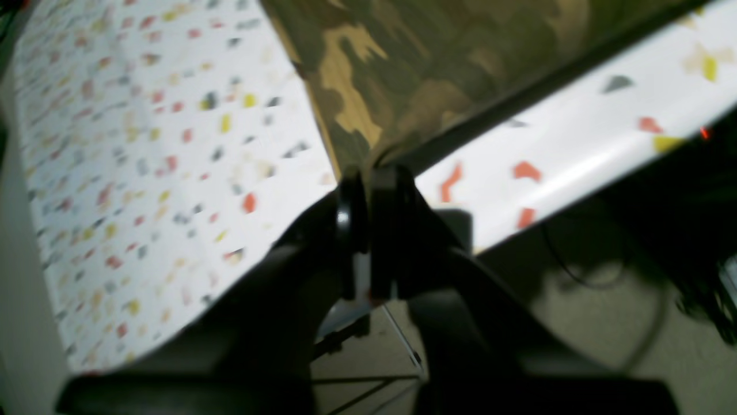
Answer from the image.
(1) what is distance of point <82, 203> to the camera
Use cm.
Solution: 27.5 centimeters
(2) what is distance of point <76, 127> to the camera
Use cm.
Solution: 29.3 centimeters
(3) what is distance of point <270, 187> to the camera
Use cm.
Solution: 18.7 centimeters
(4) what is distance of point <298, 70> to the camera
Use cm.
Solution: 18.4 centimeters
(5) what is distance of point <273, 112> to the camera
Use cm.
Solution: 19.0 centimeters
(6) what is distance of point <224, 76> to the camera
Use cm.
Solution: 21.0 centimeters
